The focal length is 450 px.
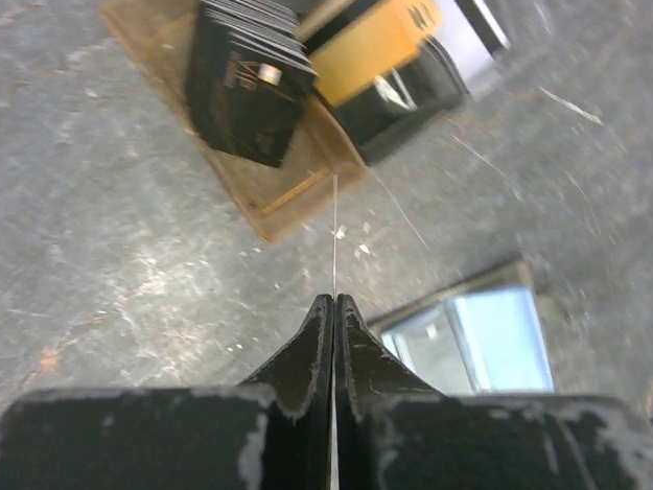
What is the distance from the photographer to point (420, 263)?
14.84 inches

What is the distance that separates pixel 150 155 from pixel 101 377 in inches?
6.64

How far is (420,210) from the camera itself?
0.369 meters

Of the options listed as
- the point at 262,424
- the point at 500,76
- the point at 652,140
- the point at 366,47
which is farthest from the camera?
the point at 652,140

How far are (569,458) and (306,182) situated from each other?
0.323 m

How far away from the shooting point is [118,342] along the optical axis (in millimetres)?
337

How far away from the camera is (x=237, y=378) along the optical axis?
36.1cm

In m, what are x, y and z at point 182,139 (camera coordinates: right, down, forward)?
(-0.102, -0.075, 0.322)

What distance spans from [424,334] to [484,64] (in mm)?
215

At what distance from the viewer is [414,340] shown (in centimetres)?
36.7

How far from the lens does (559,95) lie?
377mm

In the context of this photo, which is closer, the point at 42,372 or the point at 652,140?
the point at 42,372

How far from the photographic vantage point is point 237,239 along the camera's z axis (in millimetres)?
342

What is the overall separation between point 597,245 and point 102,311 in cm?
42.5

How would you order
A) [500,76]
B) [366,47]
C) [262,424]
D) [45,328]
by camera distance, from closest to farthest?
[262,424] < [366,47] < [45,328] < [500,76]

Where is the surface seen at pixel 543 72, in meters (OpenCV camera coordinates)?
(0.182, -0.144, 0.370)

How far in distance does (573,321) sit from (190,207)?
359 mm

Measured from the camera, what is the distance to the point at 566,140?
0.386 metres

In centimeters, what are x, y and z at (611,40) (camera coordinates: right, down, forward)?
(24.6, -17.7, 37.8)

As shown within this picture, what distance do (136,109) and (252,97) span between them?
8.7cm

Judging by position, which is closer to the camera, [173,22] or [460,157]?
[173,22]

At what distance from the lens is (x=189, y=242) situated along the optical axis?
33.5cm

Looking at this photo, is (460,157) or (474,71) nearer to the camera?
(474,71)
